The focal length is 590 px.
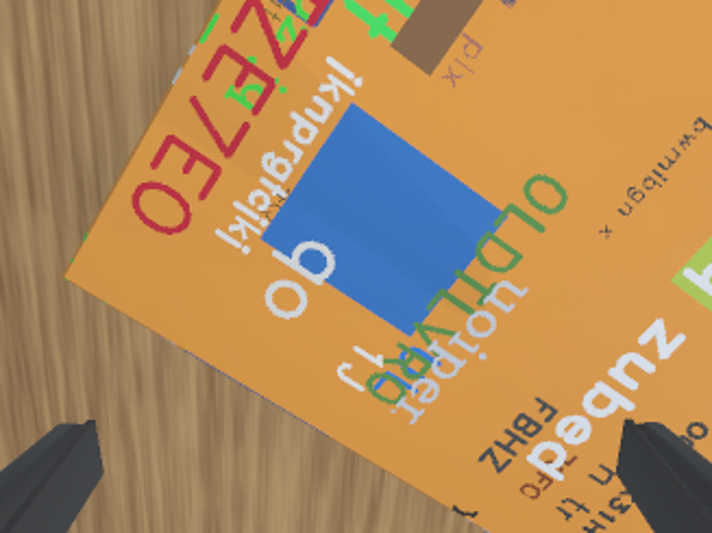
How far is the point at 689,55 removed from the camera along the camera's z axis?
115mm

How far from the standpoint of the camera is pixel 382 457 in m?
0.144

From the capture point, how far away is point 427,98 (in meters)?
0.118

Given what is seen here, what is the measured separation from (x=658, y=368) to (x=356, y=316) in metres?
0.071

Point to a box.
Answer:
(541,177)

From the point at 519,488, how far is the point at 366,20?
0.114 m

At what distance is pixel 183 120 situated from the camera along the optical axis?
0.119 metres

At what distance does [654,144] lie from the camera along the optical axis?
0.121 meters

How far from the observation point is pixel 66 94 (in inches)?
5.58

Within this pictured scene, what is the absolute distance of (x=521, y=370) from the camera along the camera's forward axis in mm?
137

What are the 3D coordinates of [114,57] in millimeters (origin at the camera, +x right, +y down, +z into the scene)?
(-57, -49, 139)

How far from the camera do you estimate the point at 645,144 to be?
4.75 inches

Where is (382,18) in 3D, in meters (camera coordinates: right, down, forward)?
(0.005, -0.047, 0.113)
